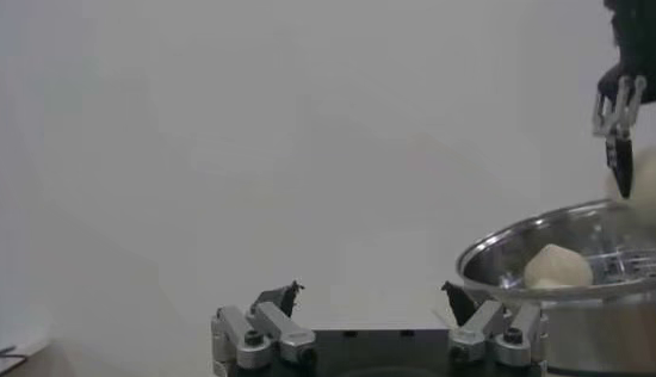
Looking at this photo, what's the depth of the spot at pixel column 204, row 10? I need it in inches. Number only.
25.6
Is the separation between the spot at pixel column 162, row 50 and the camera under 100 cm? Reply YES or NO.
YES.
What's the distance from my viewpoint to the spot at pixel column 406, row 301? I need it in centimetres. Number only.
68.6
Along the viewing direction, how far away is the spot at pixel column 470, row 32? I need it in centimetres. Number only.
66.2
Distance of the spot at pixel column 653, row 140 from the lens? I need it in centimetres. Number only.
67.5
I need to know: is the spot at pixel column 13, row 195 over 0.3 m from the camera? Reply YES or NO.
YES.
